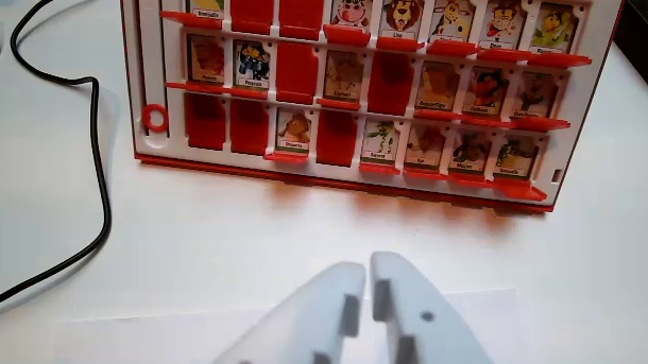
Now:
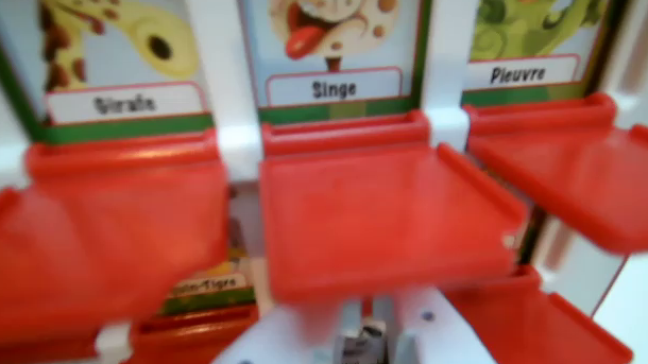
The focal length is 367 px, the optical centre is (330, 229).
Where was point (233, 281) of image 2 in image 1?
[444, 105]
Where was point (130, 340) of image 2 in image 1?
[414, 110]
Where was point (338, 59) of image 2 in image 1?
[498, 38]
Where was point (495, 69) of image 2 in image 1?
[538, 49]
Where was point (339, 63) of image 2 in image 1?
[498, 39]
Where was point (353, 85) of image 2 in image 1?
[500, 46]
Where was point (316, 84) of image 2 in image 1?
[491, 44]
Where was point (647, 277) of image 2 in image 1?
[619, 190]
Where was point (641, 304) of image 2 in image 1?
[613, 199]
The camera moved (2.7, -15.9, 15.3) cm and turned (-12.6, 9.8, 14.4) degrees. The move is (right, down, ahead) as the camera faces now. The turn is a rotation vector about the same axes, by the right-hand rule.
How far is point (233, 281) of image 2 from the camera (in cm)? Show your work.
Same point in image 1: (444, 105)
Lens distortion: small
Corrected for the turn = (444, 105) rotated by (12.6, -9.8, -14.4) degrees = (340, -7)
Shift in y = -7 − 281 = -288 px
Pixels from centre = -7 − 229 = -236 px
Depth = (focal length × move down − pixels from centre × move ahead) ÷ shift = (367 × (-15.9) − (-236) × 15.3) ÷ (-288) = (-5835.3 − (-3610.8)) ÷ (-288) = -2224.5 ÷ (-288) = 7.7 cm
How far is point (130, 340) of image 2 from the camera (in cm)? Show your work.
Same point in image 1: (414, 110)
Lens distortion: small
Corrected for the turn = (414, 110) rotated by (12.6, -9.8, -14.4) degrees = (310, 5)
Shift in y = 5 − 340 = -335 px
Pixels from centre = 5 − 229 = -224 px
Depth = (focal length × move down − pixels from centre × move ahead) ÷ shift = (367 × (-15.9) − (-224) × 15.3) ÷ (-335) = (-5835.3 − (-3427.2)) ÷ (-335) = -2408.1 ÷ (-335) = 7.2 cm
